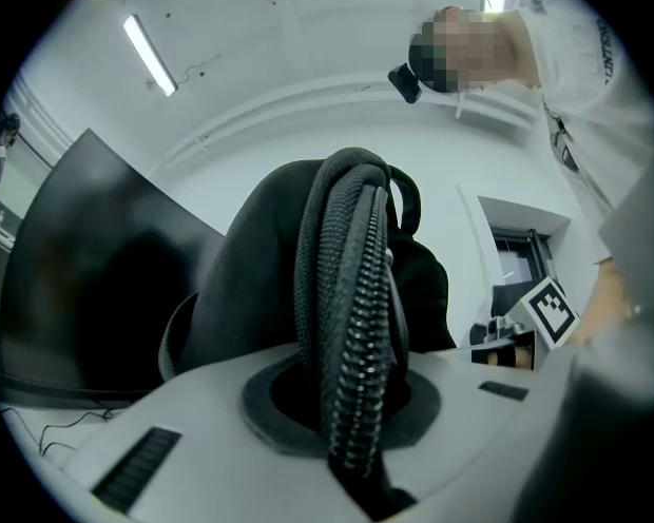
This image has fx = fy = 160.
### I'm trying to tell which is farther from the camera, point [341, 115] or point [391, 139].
Comparing point [391, 139] and point [341, 115], the more distant object is point [341, 115].

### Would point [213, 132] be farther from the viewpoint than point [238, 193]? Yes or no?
Yes

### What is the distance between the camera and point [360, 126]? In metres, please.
Looking through the camera, point [360, 126] is about 1.22 meters away.

